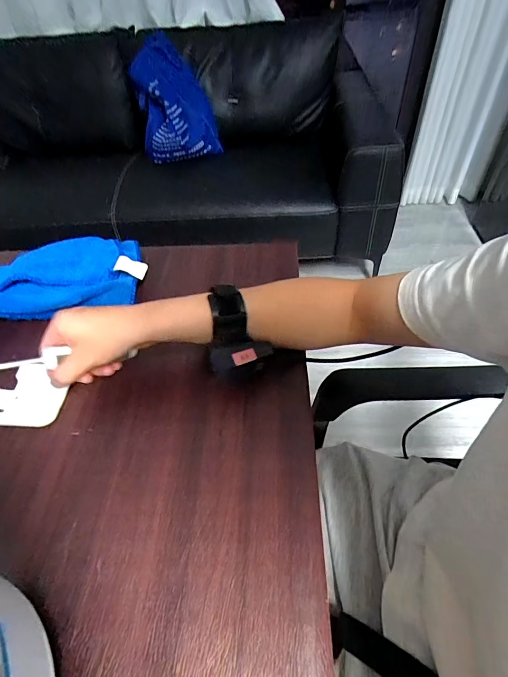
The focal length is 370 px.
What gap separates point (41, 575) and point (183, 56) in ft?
5.39

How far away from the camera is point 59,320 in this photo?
1.141 feet

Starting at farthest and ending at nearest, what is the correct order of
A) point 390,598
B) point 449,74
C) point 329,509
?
point 449,74 > point 329,509 > point 390,598

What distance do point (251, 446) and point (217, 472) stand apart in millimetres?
39

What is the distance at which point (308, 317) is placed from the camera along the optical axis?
39.0 cm

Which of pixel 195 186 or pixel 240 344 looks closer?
pixel 240 344

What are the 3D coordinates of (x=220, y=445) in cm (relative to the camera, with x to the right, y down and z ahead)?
(-3.2, 10.1, 35.1)

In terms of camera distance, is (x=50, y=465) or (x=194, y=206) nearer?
(x=50, y=465)

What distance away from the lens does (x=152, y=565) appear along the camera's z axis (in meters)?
0.29

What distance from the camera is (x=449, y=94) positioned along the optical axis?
5.257ft

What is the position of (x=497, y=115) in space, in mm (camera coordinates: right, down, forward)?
(1080, -992, 1647)

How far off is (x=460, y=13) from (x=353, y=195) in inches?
35.07

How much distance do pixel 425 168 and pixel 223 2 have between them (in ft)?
3.77

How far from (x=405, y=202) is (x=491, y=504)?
6.395 ft

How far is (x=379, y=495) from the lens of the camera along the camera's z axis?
1.668ft

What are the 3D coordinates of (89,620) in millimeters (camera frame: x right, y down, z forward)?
(-120, 206, 271)

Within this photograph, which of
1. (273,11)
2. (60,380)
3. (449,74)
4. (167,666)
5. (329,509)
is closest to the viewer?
(167,666)

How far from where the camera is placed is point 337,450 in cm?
57.3

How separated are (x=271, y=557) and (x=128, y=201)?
131.6cm

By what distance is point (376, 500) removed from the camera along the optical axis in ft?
1.65

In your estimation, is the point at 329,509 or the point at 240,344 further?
the point at 329,509

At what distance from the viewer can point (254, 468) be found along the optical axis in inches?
13.15

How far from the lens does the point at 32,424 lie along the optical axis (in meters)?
0.37
